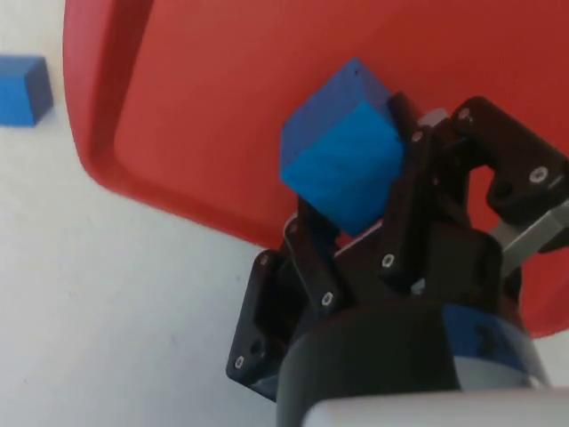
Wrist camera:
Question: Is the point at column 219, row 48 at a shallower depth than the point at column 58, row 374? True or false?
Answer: True

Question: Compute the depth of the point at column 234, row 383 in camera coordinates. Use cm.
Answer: It's 46.2 cm away.

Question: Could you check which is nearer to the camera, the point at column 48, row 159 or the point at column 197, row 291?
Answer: The point at column 48, row 159, by the look of it.

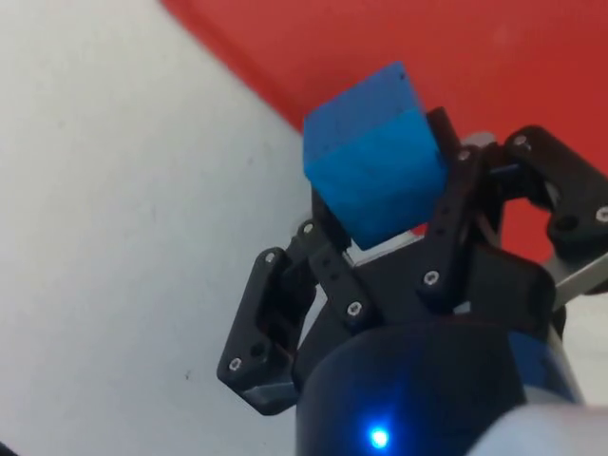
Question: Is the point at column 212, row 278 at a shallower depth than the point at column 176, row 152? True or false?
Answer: False

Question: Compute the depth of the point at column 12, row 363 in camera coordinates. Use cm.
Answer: It's 51.9 cm away.

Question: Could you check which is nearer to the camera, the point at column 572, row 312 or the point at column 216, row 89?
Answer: The point at column 216, row 89, by the look of it.

